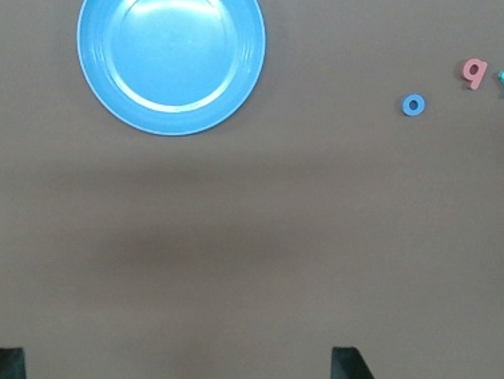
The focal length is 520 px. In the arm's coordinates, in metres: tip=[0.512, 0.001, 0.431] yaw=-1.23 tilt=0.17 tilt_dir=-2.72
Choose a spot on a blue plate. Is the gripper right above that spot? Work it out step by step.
Blue plate: at (173, 39)
Where the gripper would land: (197, 123)
Error right in the image ~ -0.025 m
Error up in the image ~ 0.090 m
Image right, in the arm's axes = (cos(yaw), sin(yaw)) = (cos(-1.23), sin(-1.23)) = (0.334, -0.942)
Image up, in the arm's axes = (-sin(yaw), cos(yaw)) = (0.942, 0.334)
Move = error right * image right + error up * image up = -0.025 * (0.334, -0.942) + 0.090 * (0.942, 0.334) = (0.076, 0.054) m
Goal = tip + move = (0.512, 0.001) + (0.076, 0.054) = (0.588, 0.055) m
Length of the move = sqrt(0.076**2 + 0.054**2) = 0.093 m
Lined up (within 0.02 m)? 0.093 >= 0.02, so no
